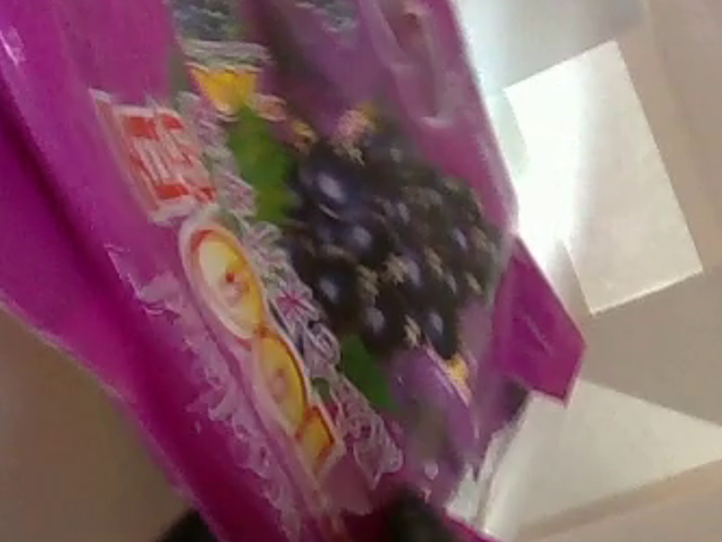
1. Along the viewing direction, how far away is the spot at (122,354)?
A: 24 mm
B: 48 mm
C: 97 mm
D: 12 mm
C
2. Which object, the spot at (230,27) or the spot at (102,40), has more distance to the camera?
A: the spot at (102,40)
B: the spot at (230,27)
B
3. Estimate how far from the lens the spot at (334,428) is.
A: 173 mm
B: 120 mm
B
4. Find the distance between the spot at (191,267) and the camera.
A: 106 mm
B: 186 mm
A
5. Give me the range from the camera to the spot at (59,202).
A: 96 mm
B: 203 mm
A
